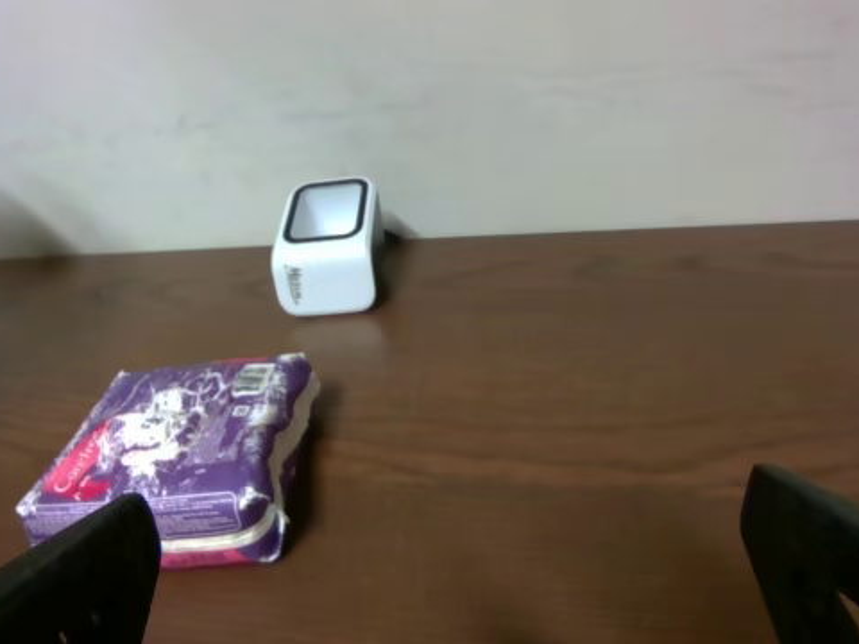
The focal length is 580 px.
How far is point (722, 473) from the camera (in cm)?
30.8
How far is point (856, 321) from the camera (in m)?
0.406
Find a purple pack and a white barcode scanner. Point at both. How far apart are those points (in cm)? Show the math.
Purple pack: at (190, 435), depth ≈ 30.0 cm
White barcode scanner: at (328, 240), depth ≈ 49.5 cm
Offset across the image ≈ 13.3 cm
Depth offset = 49.5 − 30.0 = 19.5 cm
Distance = √(offset across the image² + depth offset²) = √(13.3² + 19.5²) = 23.6 cm
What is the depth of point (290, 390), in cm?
34.2
